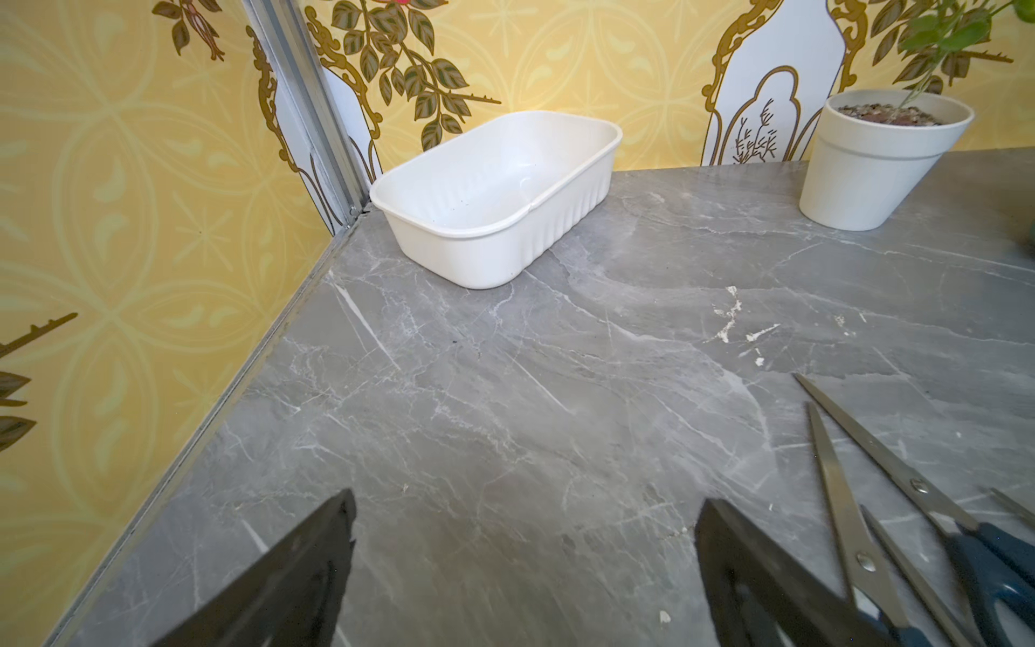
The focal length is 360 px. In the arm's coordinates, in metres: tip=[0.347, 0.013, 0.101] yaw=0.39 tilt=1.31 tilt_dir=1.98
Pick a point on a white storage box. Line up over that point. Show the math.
White storage box: pixel (483, 200)
Spot straight below the gripper: (541, 609)
Gap right in the picture ≈ -0.049 m
Gap up in the picture ≈ 0.364 m
Picture right, in the arm's axes = (cos(yaw), sin(yaw)) = (cos(0.39), sin(0.39)) = (0.925, 0.380)
Picture up, in the arm's axes = (-sin(yaw), cos(yaw)) = (-0.380, 0.925)
Move = gap right · picture right + gap up · picture up = -0.049 · (0.925, 0.380) + 0.364 · (-0.380, 0.925) = (-0.184, 0.318) m
Goal = tip + move = (0.347, 0.013) + (-0.184, 0.318) = (0.163, 0.331) m
Distance to move = √((-0.184)² + 0.318²) = 0.367 m
Lined up before moving (within 0.02 m)? 0.367 ≥ 0.02, so no
